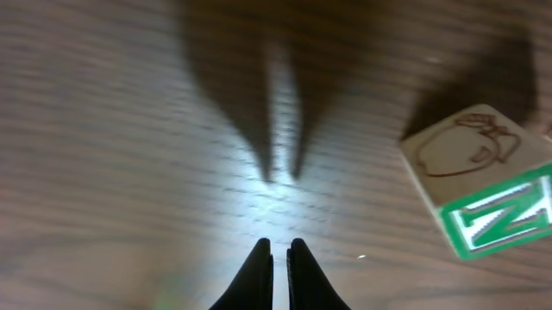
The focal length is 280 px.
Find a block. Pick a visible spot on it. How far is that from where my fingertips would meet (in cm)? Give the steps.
Where the fingertips would meet: pixel (275, 254), depth ≈ 9.5 cm
Block: pixel (478, 162), depth ≈ 7.2 cm
Ahead = object depth − fingertip depth = 7.2 − 9.5 = -2.3 cm
Right of the fingertips ≈ 5.3 cm
Down from the fingertips ≈ -3.2 cm
Distance = √(ahead² + right² + down²) = √((-2.3)² + 5.3² + (-3.2)²) = 6.6 cm
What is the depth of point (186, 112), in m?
0.09
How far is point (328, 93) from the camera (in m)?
0.08
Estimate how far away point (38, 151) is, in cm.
9.5
